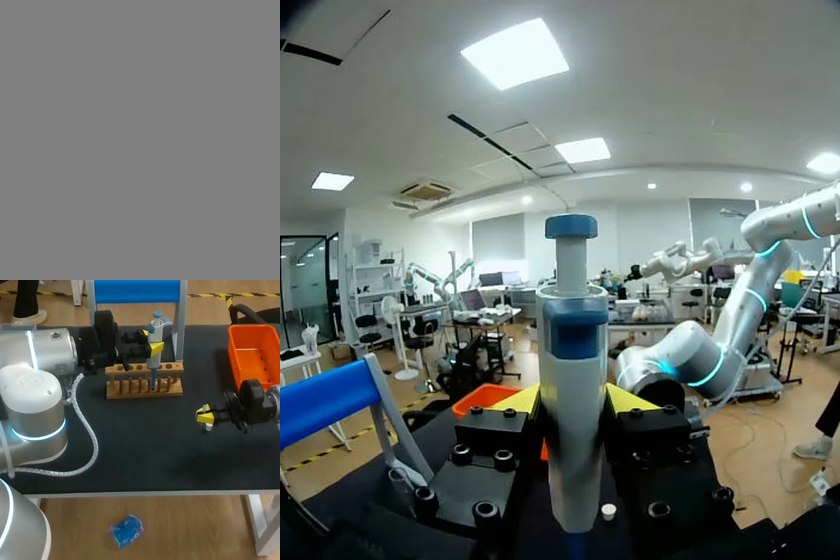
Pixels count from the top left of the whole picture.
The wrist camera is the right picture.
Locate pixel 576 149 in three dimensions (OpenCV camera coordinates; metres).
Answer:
(0.188, -1.590, 2.801)

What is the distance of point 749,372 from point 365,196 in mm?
5492

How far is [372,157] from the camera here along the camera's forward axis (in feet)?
6.907

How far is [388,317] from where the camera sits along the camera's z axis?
2.467 meters

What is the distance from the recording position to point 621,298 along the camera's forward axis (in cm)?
227.8

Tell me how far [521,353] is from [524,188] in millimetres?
2583

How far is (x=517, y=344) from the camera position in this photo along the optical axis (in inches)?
147.79

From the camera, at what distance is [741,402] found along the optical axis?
1.513 meters

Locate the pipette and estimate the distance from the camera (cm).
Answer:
[571,399], 8.0 cm

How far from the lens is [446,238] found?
18.869ft

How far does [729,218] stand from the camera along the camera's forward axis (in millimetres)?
4298

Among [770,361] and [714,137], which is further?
[714,137]

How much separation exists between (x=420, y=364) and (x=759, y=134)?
4946 millimetres

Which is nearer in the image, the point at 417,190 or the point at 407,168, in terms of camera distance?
the point at 407,168

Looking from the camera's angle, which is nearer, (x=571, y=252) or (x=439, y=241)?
(x=571, y=252)

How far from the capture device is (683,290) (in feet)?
14.104

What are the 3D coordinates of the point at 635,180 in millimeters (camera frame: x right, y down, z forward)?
(1196, -1616, 3758)

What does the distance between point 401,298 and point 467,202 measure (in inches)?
90.33
